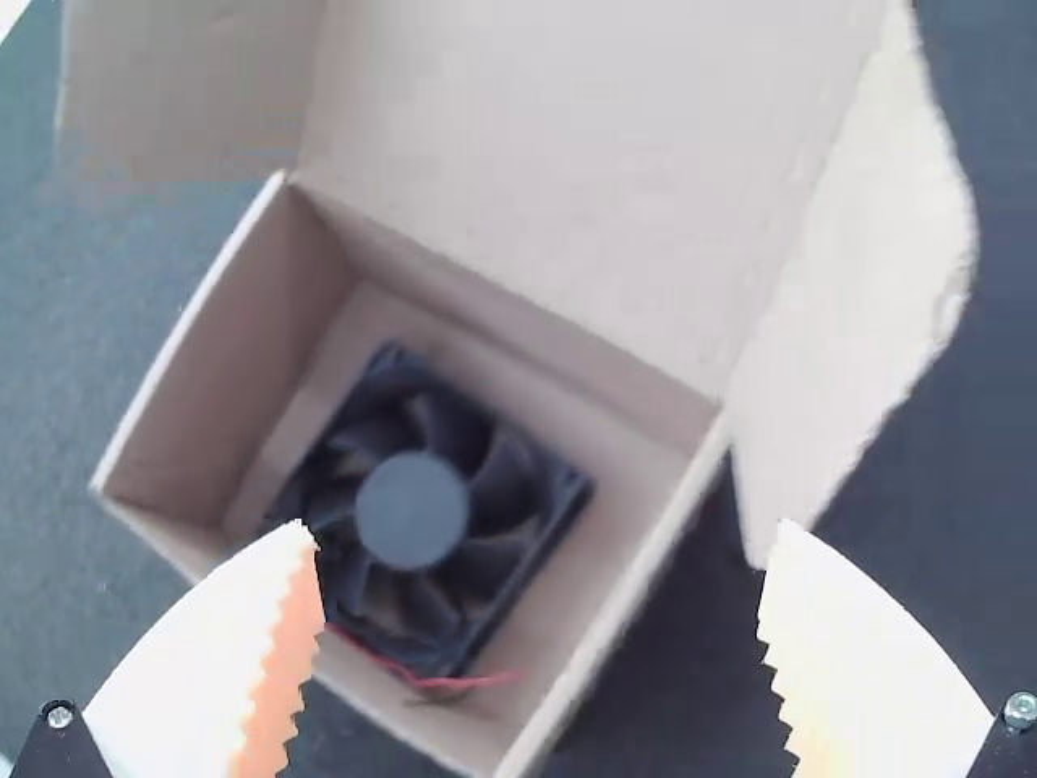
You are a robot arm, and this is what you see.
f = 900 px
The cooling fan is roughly 9.1 cm across.
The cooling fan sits 30.7 cm from the camera.
